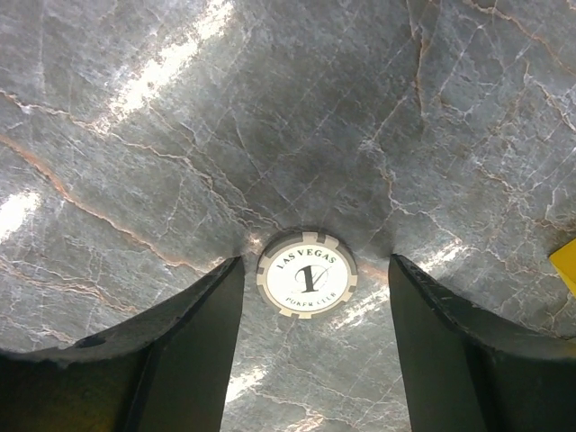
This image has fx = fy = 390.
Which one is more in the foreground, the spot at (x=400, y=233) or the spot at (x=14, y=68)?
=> the spot at (x=14, y=68)
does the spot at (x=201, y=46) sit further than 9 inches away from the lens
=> no
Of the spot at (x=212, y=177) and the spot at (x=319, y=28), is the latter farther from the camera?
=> no
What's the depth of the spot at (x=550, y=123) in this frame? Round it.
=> approximately 5 inches
